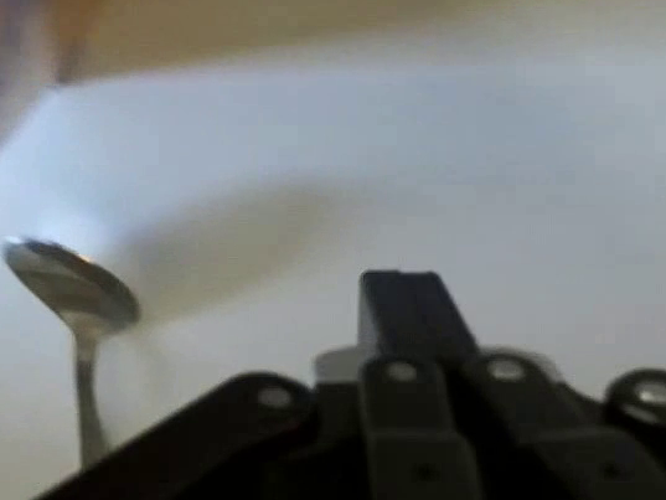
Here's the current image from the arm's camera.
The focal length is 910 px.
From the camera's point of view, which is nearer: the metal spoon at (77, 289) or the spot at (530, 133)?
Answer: spot at (530, 133)
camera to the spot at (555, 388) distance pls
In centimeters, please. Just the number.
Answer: 12.8
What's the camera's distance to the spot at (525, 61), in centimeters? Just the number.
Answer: 17.8
